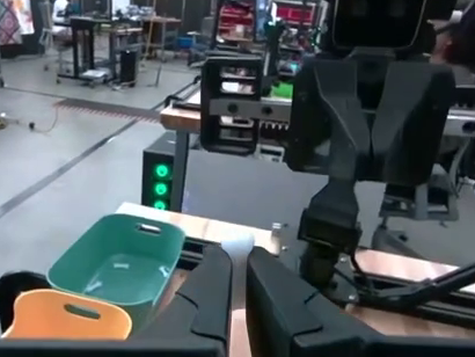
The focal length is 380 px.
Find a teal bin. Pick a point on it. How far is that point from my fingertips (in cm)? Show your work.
Where the fingertips would meet: pixel (237, 267), depth ≈ 11.0 cm
Teal bin: pixel (114, 268), depth ≈ 61.4 cm
Ahead = object depth - fingertip depth = 61.4 - 11.0 = 50.4 cm
Right of the fingertips ≈ -15.5 cm
Down from the fingertips ≈ 9.1 cm
Straight-line distance = √(ahead² + right² + down²) = √(50.4² + (-15.5)² + 9.1²) = 53.5 cm
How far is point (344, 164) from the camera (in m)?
0.15
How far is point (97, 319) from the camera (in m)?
0.44
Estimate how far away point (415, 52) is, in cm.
20.0
